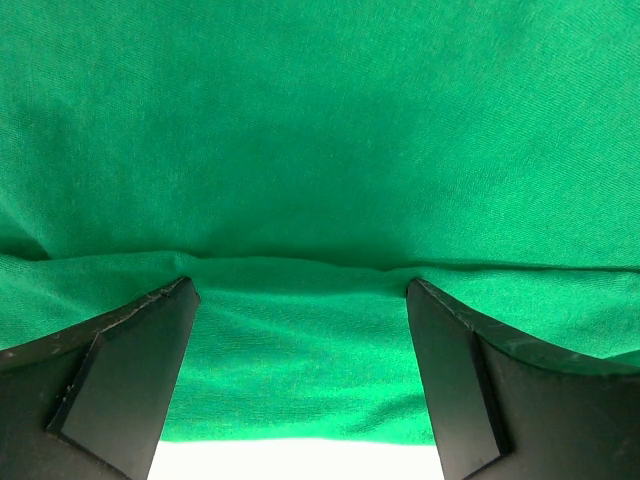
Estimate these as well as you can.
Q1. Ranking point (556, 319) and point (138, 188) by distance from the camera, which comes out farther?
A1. Point (556, 319)

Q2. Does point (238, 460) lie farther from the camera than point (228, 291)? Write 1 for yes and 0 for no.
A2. 1

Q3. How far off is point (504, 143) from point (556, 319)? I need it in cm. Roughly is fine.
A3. 9 centimetres

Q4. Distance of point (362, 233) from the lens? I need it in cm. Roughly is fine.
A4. 14 centimetres

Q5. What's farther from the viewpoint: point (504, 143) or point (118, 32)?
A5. Point (504, 143)

